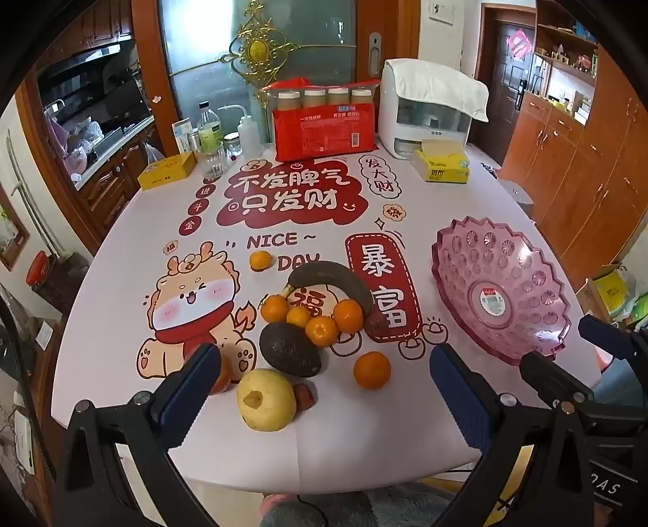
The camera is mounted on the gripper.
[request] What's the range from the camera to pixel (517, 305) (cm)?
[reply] Close to 33.4 centimeters.
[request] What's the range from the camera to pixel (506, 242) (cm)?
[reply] Close to 36.7 centimeters.
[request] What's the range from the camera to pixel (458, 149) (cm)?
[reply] Close to 53.1 centimeters.
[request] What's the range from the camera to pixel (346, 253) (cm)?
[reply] Close to 41.9 centimeters.
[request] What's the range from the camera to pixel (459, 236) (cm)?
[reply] Close to 37.0 centimeters.
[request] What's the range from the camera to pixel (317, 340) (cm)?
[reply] Close to 29.9 centimeters.
